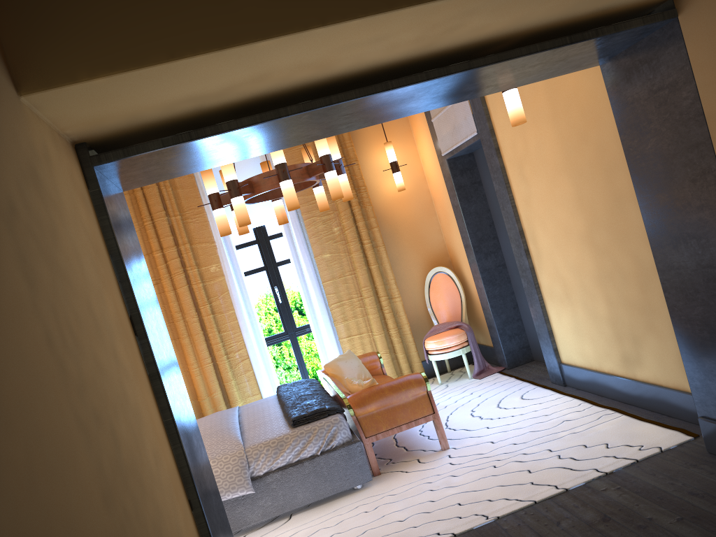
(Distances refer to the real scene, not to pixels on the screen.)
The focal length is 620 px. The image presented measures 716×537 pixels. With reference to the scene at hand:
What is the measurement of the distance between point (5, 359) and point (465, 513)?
114 inches

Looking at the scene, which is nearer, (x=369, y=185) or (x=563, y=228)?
(x=563, y=228)

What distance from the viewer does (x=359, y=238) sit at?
655 centimetres

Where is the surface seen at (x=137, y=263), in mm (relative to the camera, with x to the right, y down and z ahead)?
(-891, -74, 2503)

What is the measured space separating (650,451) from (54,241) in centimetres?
325

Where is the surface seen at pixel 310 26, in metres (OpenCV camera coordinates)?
(-0.14, -0.73, 1.77)

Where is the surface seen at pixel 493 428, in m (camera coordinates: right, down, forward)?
(1.01, 1.09, 4.59)

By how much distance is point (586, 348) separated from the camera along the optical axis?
15.2 ft

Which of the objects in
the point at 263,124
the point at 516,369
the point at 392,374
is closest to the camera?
the point at 263,124

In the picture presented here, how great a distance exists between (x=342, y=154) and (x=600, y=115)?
324 cm

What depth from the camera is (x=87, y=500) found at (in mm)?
1188

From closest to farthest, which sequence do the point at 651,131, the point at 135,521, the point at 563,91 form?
1. the point at 135,521
2. the point at 651,131
3. the point at 563,91

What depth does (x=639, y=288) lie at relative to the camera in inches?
150

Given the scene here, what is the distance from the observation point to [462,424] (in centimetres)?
490

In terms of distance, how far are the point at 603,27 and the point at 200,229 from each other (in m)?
4.52

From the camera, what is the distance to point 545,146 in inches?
171

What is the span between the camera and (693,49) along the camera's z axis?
8.54 ft

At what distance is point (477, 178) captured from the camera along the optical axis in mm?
6099

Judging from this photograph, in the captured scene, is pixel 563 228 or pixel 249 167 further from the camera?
pixel 249 167

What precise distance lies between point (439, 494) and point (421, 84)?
2.44 m

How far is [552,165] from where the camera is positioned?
14.2 feet

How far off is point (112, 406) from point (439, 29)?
159 cm
